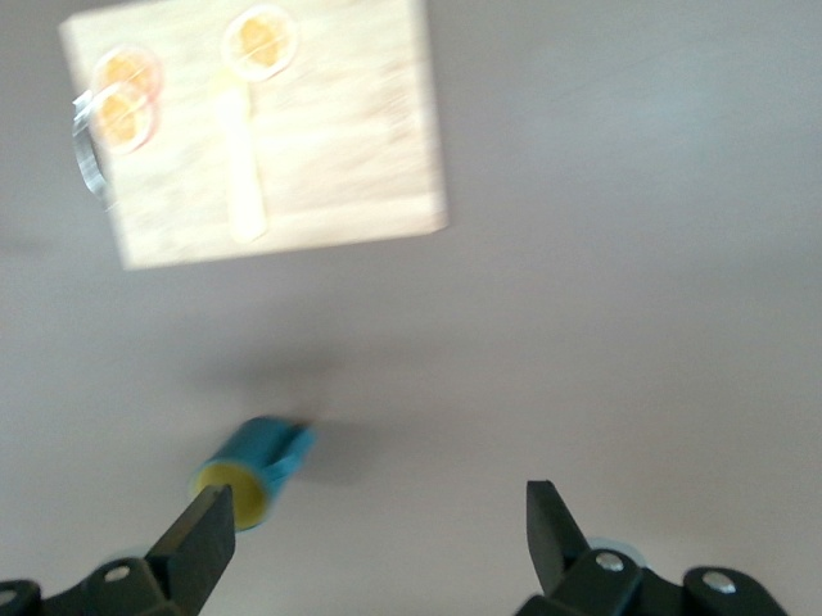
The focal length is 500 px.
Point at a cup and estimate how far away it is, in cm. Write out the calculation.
Location: (254, 462)
Endpoints: (223, 445), (283, 485)
Size in the image = sqrt((283 - 223)^2 + (485 - 445)^2) = 72 px
Physical size: about 7.4 cm
Depth = focal length * physical size / size in the image = 500 * 7.4 / 72 = 51.4 cm
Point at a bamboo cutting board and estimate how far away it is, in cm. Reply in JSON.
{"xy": [343, 125], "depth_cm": 45.4}
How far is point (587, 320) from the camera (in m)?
0.492
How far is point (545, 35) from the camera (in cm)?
43.1
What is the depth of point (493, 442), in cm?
53.8
